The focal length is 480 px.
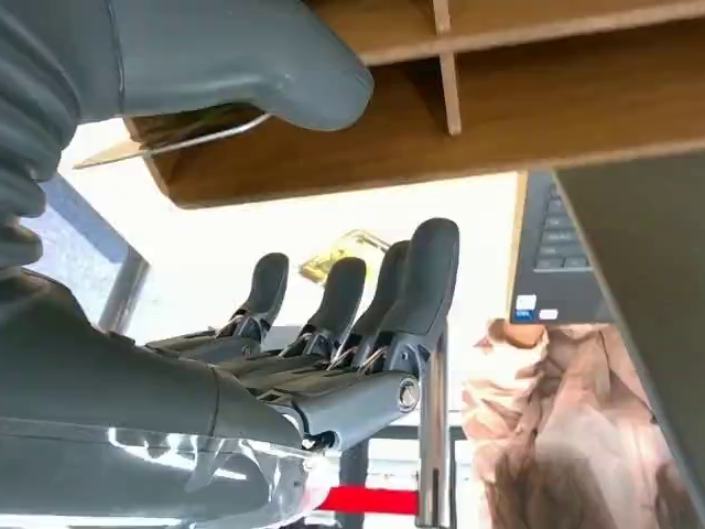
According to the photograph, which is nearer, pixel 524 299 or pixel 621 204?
pixel 621 204

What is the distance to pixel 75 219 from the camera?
6.029 feet

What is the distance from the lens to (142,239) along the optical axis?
43.4cm

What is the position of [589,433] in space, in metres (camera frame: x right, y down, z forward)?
(0.299, 0.214, 0.586)

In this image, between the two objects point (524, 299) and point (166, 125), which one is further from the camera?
point (524, 299)

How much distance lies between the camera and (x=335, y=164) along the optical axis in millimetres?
149

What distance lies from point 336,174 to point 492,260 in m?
0.301

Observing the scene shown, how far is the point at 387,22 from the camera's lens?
0.133m

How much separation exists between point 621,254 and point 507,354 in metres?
0.518

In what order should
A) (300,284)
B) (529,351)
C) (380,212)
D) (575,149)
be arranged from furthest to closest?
(529,351) → (300,284) → (380,212) → (575,149)

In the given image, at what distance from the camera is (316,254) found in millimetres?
430

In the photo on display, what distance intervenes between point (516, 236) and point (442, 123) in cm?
24.6

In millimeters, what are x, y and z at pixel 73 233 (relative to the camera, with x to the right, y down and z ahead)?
(-1107, -124, 1909)

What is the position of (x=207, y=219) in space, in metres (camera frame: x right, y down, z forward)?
(-0.121, -0.037, 0.402)

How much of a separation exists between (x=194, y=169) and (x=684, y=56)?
15.6 centimetres

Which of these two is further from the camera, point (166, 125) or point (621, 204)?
point (621, 204)

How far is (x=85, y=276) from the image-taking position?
7.116 feet

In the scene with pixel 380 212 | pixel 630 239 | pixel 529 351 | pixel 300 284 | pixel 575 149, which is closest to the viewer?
pixel 575 149

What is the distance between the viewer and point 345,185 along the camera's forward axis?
0.471ft

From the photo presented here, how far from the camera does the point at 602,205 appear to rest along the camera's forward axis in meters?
0.185

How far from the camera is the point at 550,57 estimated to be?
149 mm

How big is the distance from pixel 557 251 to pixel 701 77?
255 millimetres

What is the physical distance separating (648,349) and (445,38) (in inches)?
3.79
